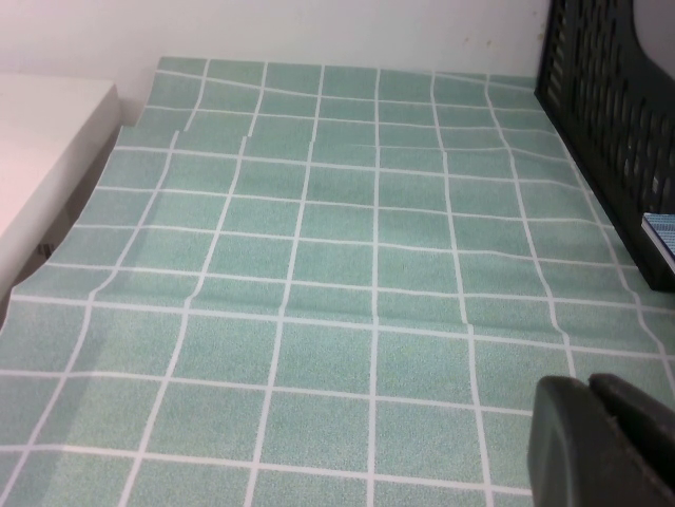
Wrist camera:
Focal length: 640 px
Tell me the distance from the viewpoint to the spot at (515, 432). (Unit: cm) 28.7 centimetres
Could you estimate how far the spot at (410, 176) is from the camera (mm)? 451 millimetres
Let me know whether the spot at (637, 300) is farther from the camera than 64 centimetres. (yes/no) No
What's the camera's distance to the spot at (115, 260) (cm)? 36.8 centimetres
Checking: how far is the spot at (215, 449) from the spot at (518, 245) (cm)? 22.1 centimetres
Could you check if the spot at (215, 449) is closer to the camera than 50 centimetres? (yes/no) Yes
